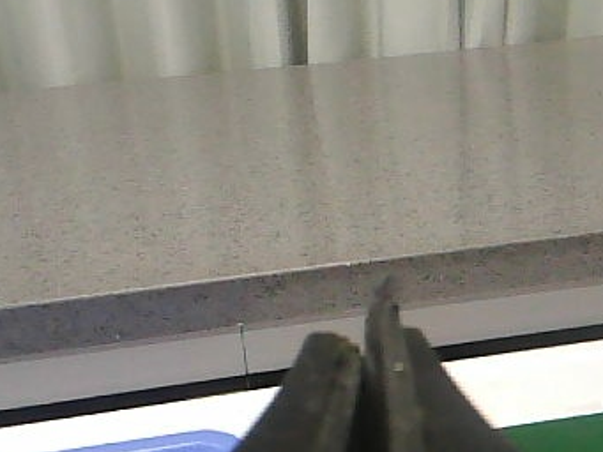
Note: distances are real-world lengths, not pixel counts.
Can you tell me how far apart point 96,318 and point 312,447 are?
55.0 centimetres

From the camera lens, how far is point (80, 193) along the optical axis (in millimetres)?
797

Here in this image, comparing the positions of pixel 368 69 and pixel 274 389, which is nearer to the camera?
pixel 274 389

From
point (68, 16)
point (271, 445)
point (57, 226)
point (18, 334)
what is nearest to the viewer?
point (271, 445)

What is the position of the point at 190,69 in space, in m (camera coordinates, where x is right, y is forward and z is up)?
(-0.148, 1.158, 0.208)

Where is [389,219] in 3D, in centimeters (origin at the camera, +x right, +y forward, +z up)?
(6.9, 67.5, 0.5)

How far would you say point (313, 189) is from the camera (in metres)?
0.751

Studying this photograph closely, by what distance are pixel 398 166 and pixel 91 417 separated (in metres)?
0.336

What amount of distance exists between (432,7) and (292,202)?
534 millimetres

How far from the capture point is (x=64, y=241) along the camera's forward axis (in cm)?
70.3

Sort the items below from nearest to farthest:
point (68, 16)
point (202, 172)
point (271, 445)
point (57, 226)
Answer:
point (271, 445), point (57, 226), point (202, 172), point (68, 16)

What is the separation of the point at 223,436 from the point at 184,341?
0.098m

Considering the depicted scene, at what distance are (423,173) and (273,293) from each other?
209 mm

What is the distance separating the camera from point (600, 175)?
2.320ft

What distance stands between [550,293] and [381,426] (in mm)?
570

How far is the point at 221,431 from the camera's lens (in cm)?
60.9

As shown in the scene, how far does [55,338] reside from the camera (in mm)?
620

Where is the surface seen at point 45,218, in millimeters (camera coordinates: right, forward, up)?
(-215, 750, 7)

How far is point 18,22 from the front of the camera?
1121 mm

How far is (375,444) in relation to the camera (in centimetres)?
10.5

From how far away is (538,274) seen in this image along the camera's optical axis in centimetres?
62.2

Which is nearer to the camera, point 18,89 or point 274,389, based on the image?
point 274,389

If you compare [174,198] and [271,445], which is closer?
[271,445]
